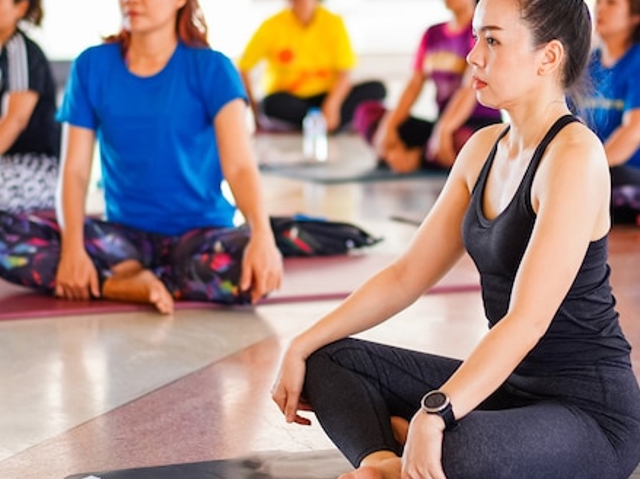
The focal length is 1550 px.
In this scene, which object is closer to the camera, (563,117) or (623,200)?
(563,117)

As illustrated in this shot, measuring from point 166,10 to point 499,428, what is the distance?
201cm

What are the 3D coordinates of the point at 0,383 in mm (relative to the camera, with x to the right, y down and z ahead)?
(-659, 298, 3212)

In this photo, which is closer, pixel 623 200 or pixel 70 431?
pixel 70 431

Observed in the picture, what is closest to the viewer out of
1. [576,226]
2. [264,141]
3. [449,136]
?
[576,226]

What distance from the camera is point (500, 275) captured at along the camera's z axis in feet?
7.87

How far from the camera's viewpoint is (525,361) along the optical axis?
2.41 meters

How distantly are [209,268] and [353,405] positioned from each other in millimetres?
1601

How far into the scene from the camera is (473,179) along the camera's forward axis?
8.25 ft

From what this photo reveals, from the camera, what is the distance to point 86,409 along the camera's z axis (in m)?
3.01

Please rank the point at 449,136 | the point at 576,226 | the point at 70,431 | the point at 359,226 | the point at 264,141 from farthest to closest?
1. the point at 264,141
2. the point at 449,136
3. the point at 359,226
4. the point at 70,431
5. the point at 576,226

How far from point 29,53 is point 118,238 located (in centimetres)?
137

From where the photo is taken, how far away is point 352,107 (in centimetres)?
856

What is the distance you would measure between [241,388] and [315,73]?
513cm

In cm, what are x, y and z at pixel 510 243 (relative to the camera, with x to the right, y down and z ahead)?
(29, 1, 236)

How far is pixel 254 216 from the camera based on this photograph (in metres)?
3.88

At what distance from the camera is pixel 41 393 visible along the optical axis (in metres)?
3.13

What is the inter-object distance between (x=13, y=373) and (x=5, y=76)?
2208 mm

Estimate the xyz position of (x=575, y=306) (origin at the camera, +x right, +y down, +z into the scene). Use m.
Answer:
(0.39, 0.10, 2.35)

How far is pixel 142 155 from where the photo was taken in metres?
4.03

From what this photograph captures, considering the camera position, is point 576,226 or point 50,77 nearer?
point 576,226

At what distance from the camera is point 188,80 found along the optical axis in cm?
397

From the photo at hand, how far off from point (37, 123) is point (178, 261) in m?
1.55
